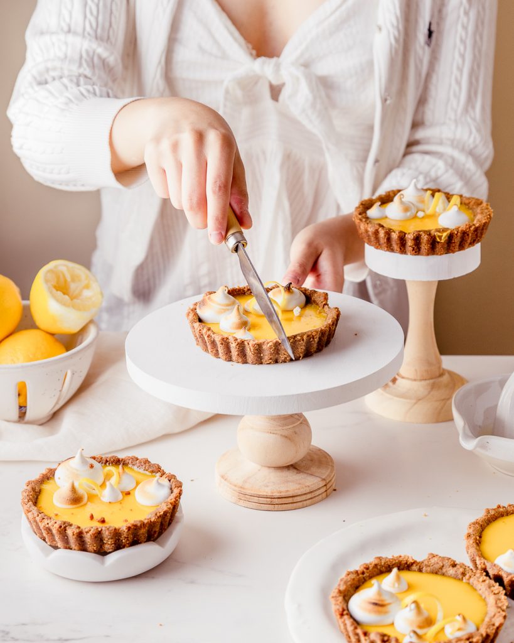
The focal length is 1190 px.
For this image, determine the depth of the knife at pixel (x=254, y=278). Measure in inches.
The camera is 40.1 inches from the knife at pixel (x=254, y=278).
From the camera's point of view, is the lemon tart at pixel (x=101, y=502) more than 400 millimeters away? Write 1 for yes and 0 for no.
1
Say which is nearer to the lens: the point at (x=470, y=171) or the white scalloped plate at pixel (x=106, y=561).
The white scalloped plate at pixel (x=106, y=561) is nearer.
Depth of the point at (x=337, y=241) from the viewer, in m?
About 1.244 meters.
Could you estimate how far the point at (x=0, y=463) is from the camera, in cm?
109.7 centimeters or so.
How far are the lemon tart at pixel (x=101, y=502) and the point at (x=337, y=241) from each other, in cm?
Estimated: 43.0 centimeters.
